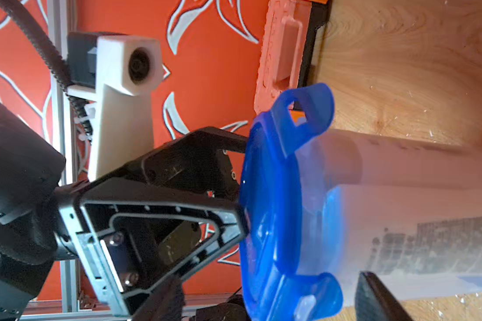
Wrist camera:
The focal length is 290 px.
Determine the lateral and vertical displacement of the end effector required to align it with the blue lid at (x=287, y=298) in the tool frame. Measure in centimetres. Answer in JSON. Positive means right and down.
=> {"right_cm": 0.5, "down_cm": 1.4}
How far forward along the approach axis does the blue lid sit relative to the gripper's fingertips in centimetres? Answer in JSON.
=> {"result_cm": 0.7}
